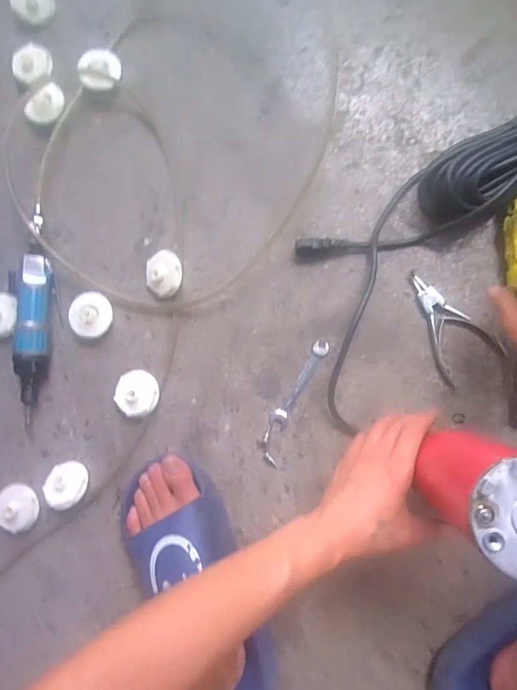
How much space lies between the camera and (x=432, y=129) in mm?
541

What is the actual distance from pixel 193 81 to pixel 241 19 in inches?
4.15

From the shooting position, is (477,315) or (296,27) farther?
(296,27)

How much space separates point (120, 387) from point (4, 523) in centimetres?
21.0

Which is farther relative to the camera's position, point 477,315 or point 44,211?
point 44,211

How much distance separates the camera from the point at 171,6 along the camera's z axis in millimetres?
604

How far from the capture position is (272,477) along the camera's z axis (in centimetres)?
51.7

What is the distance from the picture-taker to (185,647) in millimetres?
277

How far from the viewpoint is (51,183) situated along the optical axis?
58.7cm

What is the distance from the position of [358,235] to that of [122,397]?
353 millimetres

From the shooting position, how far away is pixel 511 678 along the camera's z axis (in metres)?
0.43

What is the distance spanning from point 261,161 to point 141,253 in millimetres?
197

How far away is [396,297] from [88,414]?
41.0cm

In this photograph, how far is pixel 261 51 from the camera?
0.58 meters

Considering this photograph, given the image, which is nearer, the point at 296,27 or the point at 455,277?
the point at 455,277

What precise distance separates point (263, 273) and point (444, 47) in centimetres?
37.0

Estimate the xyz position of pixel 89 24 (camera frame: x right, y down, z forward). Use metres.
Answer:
(-0.239, -0.453, 0.611)

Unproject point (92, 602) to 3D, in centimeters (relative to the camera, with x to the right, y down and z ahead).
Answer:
(-20.3, 31.6, 52.9)

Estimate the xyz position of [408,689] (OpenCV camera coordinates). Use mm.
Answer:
(168, 387, 485)

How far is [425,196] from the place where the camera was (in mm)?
515

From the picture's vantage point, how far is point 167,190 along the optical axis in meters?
0.57
